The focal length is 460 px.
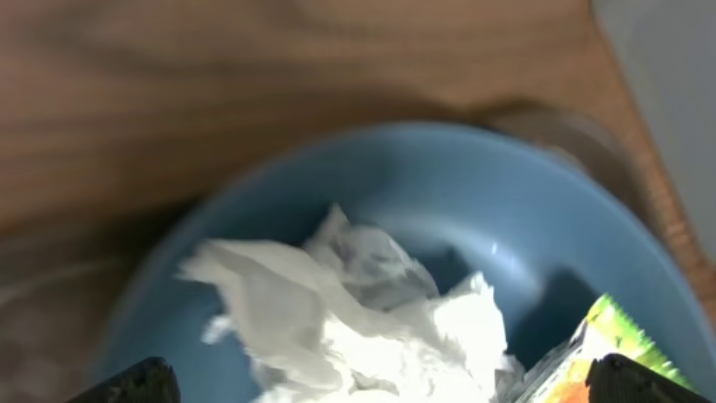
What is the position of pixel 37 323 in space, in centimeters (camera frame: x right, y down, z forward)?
(-11.3, 4.3, 16.3)

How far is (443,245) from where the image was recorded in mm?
187

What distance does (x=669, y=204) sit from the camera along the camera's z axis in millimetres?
226

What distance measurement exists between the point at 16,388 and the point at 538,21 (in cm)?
27.7

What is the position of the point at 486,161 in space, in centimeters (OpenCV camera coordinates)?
(4.5, -1.4, 15.9)

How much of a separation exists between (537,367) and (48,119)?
0.691 ft

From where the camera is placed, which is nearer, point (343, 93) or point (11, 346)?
point (11, 346)

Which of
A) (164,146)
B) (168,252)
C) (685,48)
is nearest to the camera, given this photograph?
(168,252)

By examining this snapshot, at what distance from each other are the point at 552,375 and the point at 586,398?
1.5 cm

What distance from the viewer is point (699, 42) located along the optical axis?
201 millimetres

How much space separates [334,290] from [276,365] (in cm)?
2.7

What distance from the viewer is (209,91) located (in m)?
0.20

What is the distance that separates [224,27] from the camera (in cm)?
20.5

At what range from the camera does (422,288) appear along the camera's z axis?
16.9 centimetres

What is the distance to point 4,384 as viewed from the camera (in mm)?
157

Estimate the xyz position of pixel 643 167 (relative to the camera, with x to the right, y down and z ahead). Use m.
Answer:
(0.149, -0.018, 0.229)

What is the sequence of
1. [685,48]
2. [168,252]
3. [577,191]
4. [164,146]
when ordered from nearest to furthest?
1. [168,252]
2. [577,191]
3. [164,146]
4. [685,48]

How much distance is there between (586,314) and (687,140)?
113 millimetres

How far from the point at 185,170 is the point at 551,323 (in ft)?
0.53

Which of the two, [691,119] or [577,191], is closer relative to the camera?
[577,191]

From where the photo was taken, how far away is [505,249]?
183mm

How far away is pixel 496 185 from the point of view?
16.3cm
